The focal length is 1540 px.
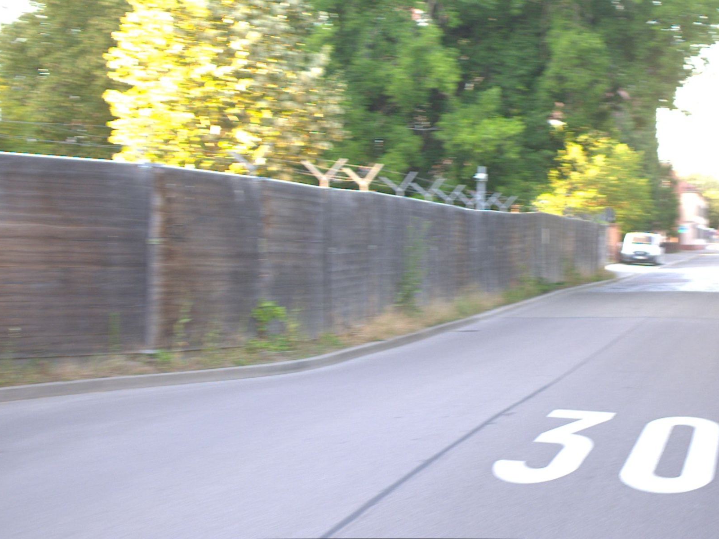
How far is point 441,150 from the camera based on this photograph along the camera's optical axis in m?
43.4

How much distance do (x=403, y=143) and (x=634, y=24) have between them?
7.48 meters

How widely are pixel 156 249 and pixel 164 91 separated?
7959mm

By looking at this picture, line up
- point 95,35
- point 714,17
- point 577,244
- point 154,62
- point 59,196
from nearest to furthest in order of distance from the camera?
1. point 59,196
2. point 154,62
3. point 95,35
4. point 714,17
5. point 577,244

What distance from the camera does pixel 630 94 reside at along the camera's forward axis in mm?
41781

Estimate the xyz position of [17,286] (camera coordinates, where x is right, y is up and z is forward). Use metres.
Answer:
(-3.44, -0.17, 15.51)

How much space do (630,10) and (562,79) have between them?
3.56 meters

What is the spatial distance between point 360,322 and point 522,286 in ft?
48.1

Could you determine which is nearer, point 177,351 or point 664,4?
point 177,351

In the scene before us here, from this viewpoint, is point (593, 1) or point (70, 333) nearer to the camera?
point (70, 333)

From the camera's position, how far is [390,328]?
75.1 ft

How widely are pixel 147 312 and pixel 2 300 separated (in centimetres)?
182

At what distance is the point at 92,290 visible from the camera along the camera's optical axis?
1620cm

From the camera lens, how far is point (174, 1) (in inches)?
981

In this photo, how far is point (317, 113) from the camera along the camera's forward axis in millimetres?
24625

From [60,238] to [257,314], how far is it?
3.38 metres

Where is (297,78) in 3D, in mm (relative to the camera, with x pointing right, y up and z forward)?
(-1009, 3076, 24977)

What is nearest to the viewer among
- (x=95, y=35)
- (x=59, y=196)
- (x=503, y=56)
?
(x=59, y=196)

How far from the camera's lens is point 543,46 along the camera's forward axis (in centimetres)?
4163

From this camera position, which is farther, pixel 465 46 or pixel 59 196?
pixel 465 46

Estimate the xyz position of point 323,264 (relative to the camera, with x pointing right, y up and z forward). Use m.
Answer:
(-0.49, 0.06, 20.73)

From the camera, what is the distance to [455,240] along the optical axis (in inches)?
1151

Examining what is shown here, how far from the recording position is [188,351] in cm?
1720
